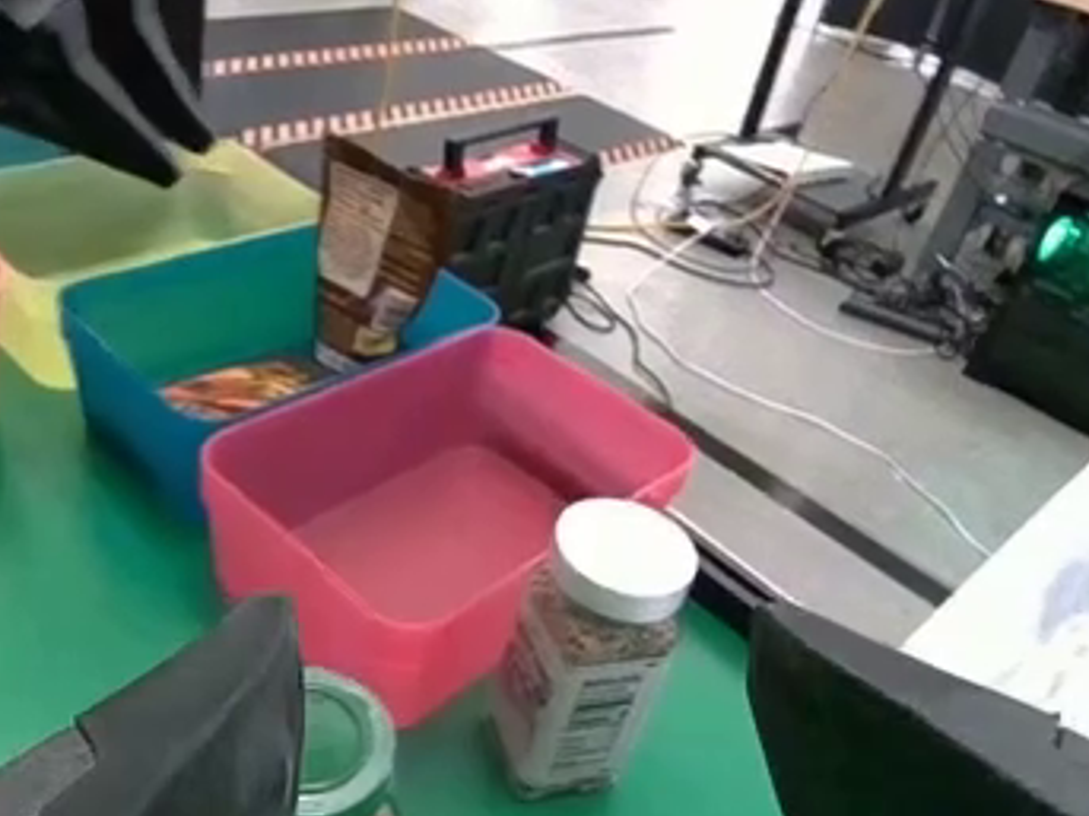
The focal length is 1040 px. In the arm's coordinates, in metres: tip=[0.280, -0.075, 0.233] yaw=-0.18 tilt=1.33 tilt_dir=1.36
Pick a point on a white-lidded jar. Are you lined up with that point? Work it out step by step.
White-lidded jar: pixel (576, 684)
Going straight down, the gripper lands: below the picture
Gap right in the picture: about 0.055 m
Gap up in the picture: about 0.154 m
Picture right, in the arm's axes = (cos(yaw), sin(yaw)) = (cos(-0.18), sin(-0.18)) = (0.984, -0.179)
Picture up, in the arm's axes = (-sin(yaw), cos(yaw)) = (0.179, 0.984)
Move = gap right * picture right + gap up * picture up = 0.055 * (0.984, -0.179) + 0.154 * (0.179, 0.984) = (0.082, 0.142) m
New position = tip + move = (0.280, -0.075) + (0.082, 0.142) = (0.362, 0.067) m
Distance to move = sqrt(0.082^2 + 0.142^2) = 0.164 m
Lined up (within 0.02 m)? 0.164 >= 0.02, so no
